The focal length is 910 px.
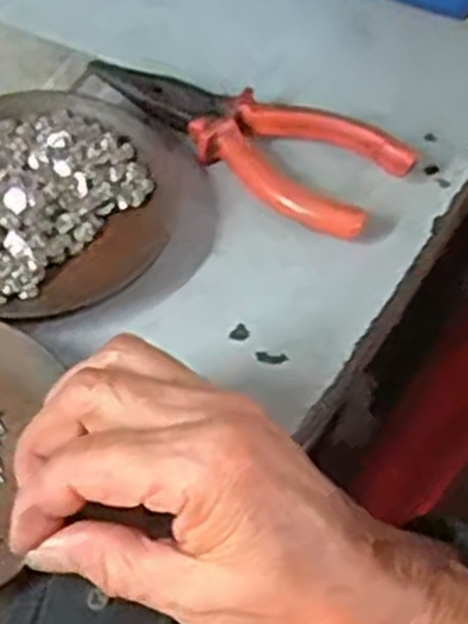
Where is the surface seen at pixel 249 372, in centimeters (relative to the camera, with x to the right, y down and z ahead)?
(0.5, 2.3, 34.0)

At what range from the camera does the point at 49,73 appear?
0.43 metres

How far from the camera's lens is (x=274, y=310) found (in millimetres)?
358

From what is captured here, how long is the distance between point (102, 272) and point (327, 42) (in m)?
0.17

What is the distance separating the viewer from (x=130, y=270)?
14.24 inches

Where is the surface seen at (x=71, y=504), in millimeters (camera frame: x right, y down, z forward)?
(-46, 55, 253)

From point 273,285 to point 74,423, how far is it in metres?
0.12

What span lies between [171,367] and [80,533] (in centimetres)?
5.8

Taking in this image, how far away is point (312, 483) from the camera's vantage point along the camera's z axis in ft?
0.83

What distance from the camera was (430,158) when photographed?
406 mm

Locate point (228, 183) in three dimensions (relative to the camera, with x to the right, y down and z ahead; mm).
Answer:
(-3, -52, 390)

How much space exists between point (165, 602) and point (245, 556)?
3.0 cm

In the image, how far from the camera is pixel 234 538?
240mm

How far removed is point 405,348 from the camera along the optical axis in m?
0.57

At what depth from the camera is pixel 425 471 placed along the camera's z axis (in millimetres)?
581

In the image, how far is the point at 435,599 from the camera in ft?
0.85

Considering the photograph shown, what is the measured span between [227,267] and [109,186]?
58mm
